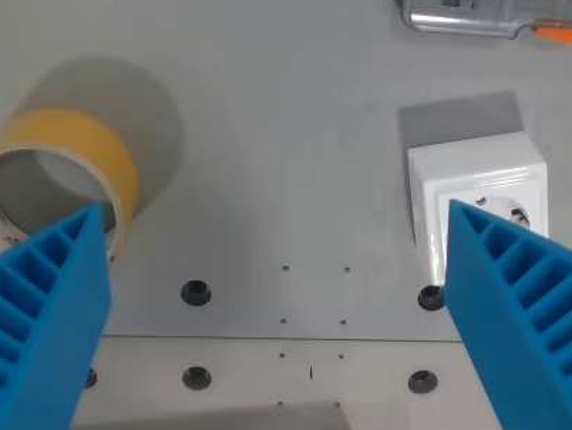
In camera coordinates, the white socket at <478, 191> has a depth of 42.9 cm.
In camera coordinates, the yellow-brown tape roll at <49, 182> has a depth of 47.5 cm.
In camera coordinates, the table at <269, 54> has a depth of 44.7 cm.
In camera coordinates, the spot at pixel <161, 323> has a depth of 51.6 cm.
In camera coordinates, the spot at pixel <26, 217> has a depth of 48.3 cm.
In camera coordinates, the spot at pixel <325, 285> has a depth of 50.7 cm.
